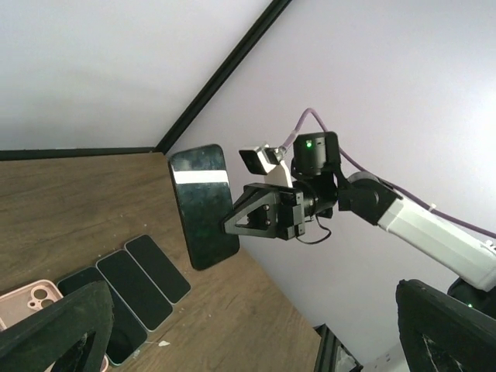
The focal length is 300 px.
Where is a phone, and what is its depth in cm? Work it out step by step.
Location: (202, 205)
Opposite edges: (193, 148), (216, 264)
Size in pixels = sqrt((216 - 193)^2 + (264 - 148)^2) = 118 px
Real size ≈ 14.2 cm
Distance from the camera = focal length * real size / size in pixels = 300 * 14.2 / 118 = 36.1 cm
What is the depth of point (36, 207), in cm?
49.8
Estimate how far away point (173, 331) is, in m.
0.514
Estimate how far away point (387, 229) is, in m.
0.435
